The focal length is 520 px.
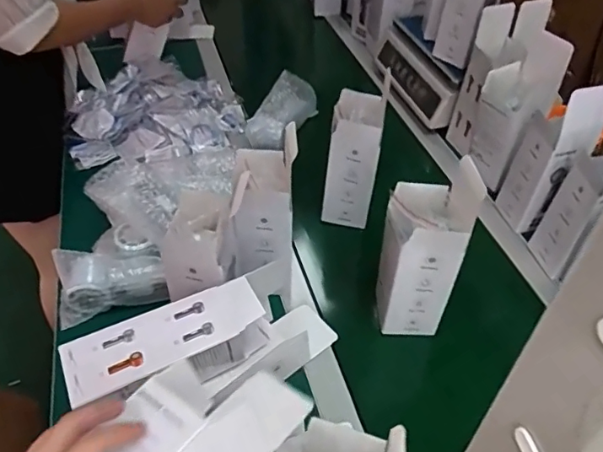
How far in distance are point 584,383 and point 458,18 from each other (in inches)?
34.08

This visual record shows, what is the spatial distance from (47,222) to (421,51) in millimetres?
784

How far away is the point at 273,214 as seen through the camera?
62.2cm

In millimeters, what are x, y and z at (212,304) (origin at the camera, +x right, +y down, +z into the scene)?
(-91, 81, 537)

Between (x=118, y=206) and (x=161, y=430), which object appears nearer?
(x=161, y=430)

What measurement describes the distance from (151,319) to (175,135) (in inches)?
19.36

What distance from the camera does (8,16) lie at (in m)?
0.762

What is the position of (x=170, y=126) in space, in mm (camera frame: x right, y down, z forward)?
(-236, -179, 948)

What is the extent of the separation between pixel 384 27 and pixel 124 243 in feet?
2.545

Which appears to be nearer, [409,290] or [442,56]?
[409,290]

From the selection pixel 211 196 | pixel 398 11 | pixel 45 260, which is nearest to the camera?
pixel 211 196

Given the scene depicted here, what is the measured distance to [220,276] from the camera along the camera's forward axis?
58.4 centimetres

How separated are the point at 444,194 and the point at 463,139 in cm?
37.4

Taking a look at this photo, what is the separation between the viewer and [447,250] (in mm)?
580

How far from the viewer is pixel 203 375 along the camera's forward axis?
1.820ft

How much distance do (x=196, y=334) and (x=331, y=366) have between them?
1.171 ft

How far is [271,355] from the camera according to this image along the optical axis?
59.3 cm

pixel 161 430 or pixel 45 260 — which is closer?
pixel 161 430

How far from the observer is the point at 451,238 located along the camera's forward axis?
22.30 inches

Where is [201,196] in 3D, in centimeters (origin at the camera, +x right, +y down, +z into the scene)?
(-11.1, -3.2, 58.2)

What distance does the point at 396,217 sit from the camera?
618 mm

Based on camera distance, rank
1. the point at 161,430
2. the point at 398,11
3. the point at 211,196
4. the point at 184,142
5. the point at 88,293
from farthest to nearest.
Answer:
the point at 398,11 > the point at 184,142 > the point at 88,293 > the point at 211,196 > the point at 161,430

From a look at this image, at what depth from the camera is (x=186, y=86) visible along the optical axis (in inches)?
41.20
